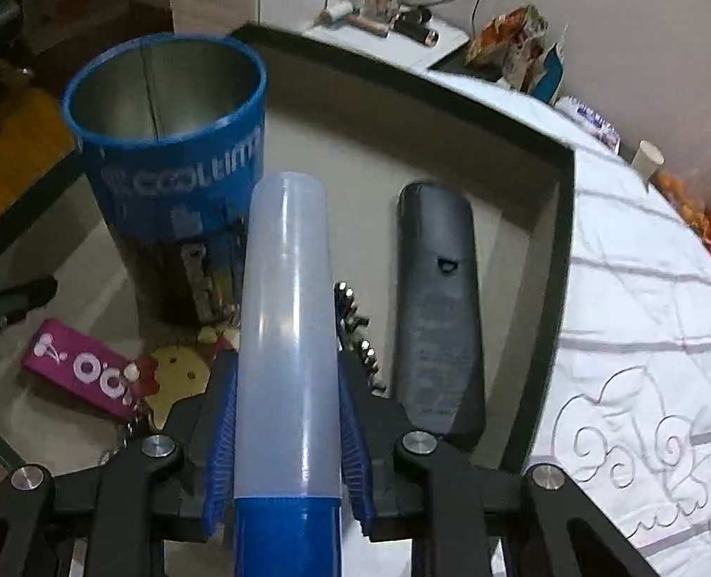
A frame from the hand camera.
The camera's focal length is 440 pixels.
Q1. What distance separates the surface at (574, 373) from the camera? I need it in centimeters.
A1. 21 centimeters

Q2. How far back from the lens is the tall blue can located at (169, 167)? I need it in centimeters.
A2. 10 centimeters

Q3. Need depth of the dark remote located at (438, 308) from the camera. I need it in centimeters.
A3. 20 centimeters

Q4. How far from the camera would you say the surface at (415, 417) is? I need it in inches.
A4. 7 inches

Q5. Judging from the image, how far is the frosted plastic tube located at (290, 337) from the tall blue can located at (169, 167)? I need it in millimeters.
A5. 54 millimeters

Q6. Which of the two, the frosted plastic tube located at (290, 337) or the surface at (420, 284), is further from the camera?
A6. the surface at (420, 284)

